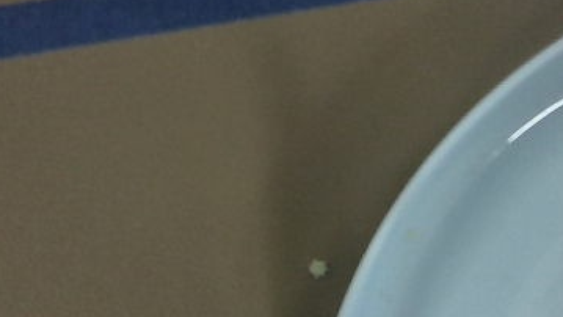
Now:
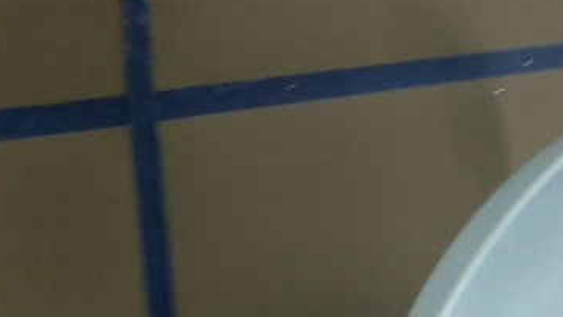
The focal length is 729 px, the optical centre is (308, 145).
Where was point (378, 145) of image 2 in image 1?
out of view
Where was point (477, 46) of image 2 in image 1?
out of view
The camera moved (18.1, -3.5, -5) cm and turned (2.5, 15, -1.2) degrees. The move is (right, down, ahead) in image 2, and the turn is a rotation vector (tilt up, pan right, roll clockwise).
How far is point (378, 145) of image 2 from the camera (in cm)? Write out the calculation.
Same point in image 1: out of view, so can't triangulate
Depth by eye ≈ 26.5 cm
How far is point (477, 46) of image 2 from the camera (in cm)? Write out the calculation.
Same point in image 1: out of view, so can't triangulate
Depth by eye ≈ 27.4 cm
